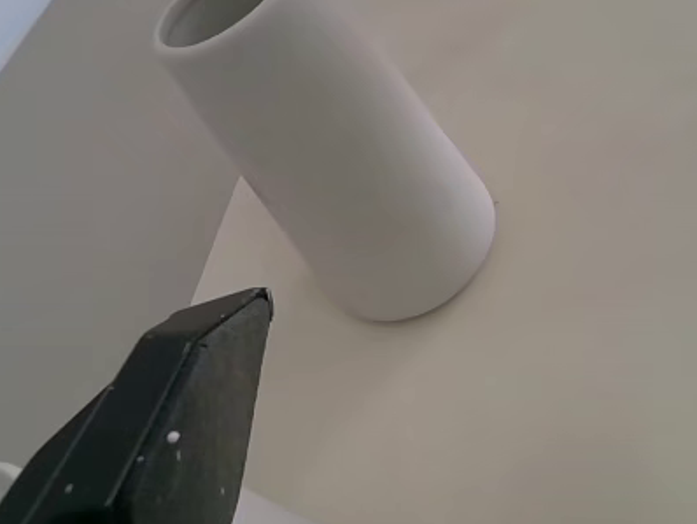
### What's the camera depth reading for point (372, 332)?
1. 304 mm
2. 554 mm
1

### Point (403, 293) to point (197, 104), how far?
1. 209 mm
2. 109 mm
2

### what is distance of point (380, 170) to the camera
1. 667 mm
2. 147 mm
3. 244 mm
4. 403 mm
3

### what depth is point (193, 41) at
1. 440 mm
2. 833 mm
3. 232 mm
4. 1578 mm
3

### Please report the distance between the lens and point (30, 32).
1. 822 mm
2. 1794 mm
1

### Can you tell how far point (158, 442) is from the camera?
1. 34 mm
2. 66 mm
2

